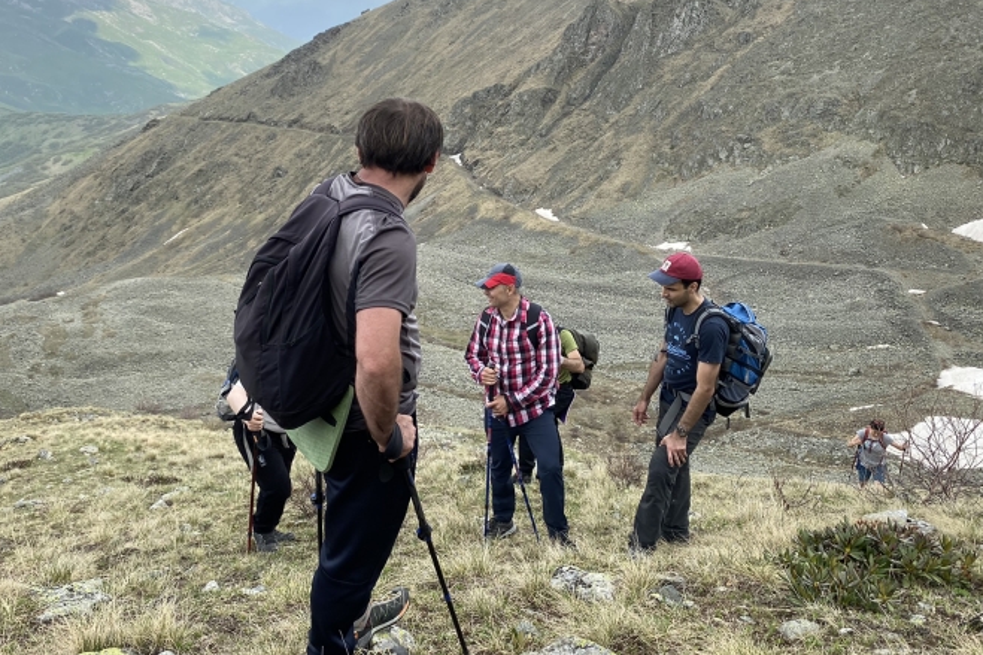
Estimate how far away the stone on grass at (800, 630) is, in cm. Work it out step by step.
Opposite edges: (779, 633), (819, 625)
Actual size ≈ 22.8 cm
Apparent size = sqrt((819 - 779)^2 + (633 - 625)^2) = 41 px
Focal length ≈ 710 px
Depth = focal length * actual size / apparent size = 710 * 22.8 / 41 = 394.8 cm
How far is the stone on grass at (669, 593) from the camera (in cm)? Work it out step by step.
Opposite edges: (654, 592), (691, 607)
Actual size ≈ 26.1 cm
Apparent size = sqrt((691 - 654)^2 + (607 - 592)^2) = 40 px
Depth = focal length * actual size / apparent size = 710 * 26.1 / 40 = 463.3 cm
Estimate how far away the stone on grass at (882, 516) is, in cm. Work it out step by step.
Opposite edges: (863, 515), (909, 521)
Actual size ≈ 36.4 cm
Apparent size = sqrt((909 - 863)^2 + (521 - 515)^2) = 46 px
Depth = focal length * actual size / apparent size = 710 * 36.4 / 46 = 561.8 cm
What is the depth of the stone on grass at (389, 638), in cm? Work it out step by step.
Opposite edges: (369, 641), (414, 639)
Actual size ≈ 25.5 cm
Apparent size = sqrt((414 - 369)^2 + (641 - 639)^2) = 45 px
Depth = focal length * actual size / apparent size = 710 * 25.5 / 45 = 402.3 cm
